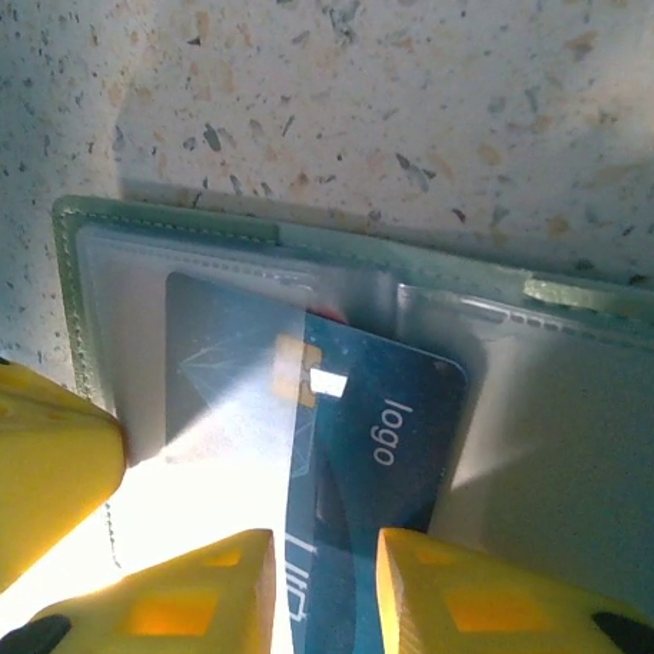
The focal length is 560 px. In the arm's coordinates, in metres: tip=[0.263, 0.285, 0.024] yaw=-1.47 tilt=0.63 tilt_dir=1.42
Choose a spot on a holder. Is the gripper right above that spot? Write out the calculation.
Holder: at (603, 474)
Going straight down, the gripper lands at: (345, 539)
Gap right in the picture ≈ 0.037 m
Gap up in the picture ≈ 0.022 m
Picture right, in the arm's axes = (cos(yaw), sin(yaw)) = (cos(-1.47), sin(-1.47)) = (0.101, -0.995)
Picture up, in the arm's axes = (-sin(yaw), cos(yaw)) = (0.995, 0.101)
Move = gap right × picture right + gap up × picture up = 0.037 × (0.101, -0.995) + 0.022 × (0.995, 0.101) = (0.026, -0.035) m
New position = tip + move = (0.263, 0.285) + (0.026, -0.035) = (0.289, 0.250) m
Distance to move = √(0.026² + (-0.035)²) = 0.044 m
Lined up (within 0.02 m)? 0.044 ≥ 0.02, so no
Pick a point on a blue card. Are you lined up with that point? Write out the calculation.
Blue card: at (388, 431)
Going straight down, the gripper lands at: (345, 539)
Gap right in the picture ≈ 0.007 m
Gap up in the picture ≈ 0.022 m
Picture right, in the arm's axes = (cos(yaw), sin(yaw)) = (cos(-1.47), sin(-1.47)) = (0.101, -0.995)
Picture up, in the arm's axes = (-sin(yaw), cos(yaw)) = (0.995, 0.101)
Move = gap right × picture right + gap up × picture up = 0.007 × (0.101, -0.995) + 0.022 × (0.995, 0.101) = (0.023, -0.005) m
New position = tip + move = (0.263, 0.285) + (0.023, -0.005) = (0.286, 0.280) m
Distance to move = √(0.023² + (-0.005)²) = 0.024 m
Lined up (within 0.02 m)? 0.024 ≥ 0.02, so no
